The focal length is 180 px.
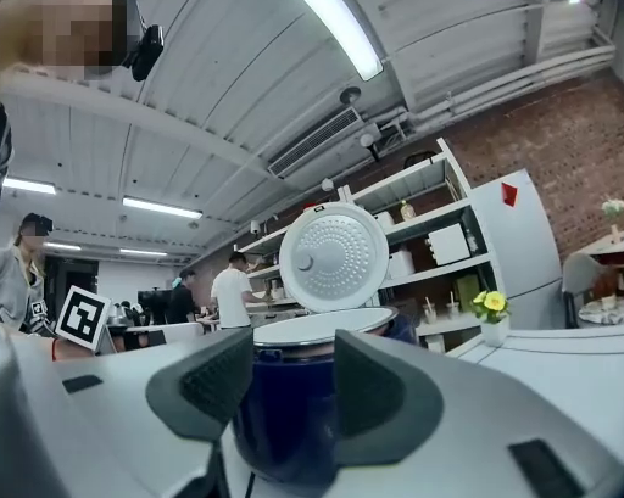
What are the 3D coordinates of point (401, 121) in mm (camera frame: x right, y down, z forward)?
(984, -1338, 1628)

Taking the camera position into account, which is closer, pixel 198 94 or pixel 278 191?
pixel 198 94

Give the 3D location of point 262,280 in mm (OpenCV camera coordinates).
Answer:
(-857, 563, 3114)

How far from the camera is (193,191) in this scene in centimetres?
250.0

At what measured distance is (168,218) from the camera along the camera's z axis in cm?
300.7

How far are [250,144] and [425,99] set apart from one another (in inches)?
87.17

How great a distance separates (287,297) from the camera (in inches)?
81.48

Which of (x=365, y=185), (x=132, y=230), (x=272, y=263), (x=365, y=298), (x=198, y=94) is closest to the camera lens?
(x=365, y=298)

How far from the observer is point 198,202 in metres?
2.82

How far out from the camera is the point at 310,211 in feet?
1.56

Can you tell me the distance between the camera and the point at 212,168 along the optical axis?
7.108 ft

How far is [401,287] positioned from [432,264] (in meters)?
0.40

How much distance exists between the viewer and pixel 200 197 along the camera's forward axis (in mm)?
2704

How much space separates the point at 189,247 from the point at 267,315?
3.96 m

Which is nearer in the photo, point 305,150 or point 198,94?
point 198,94

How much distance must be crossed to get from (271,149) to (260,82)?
916 millimetres

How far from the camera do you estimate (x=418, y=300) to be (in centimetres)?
180.2
